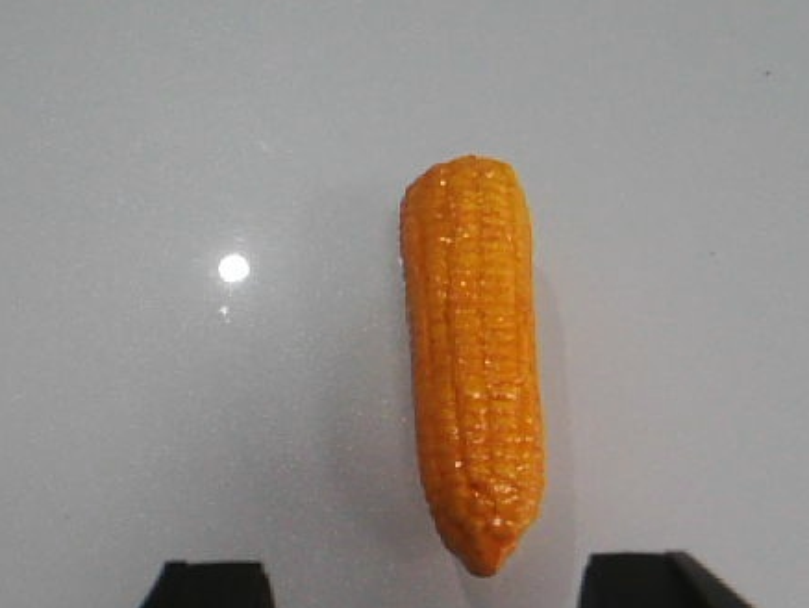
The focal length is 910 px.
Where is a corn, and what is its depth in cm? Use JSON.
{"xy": [467, 215], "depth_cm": 28.5}
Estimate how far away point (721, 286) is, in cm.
32.1
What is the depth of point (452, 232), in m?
0.283
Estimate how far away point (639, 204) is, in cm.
33.6
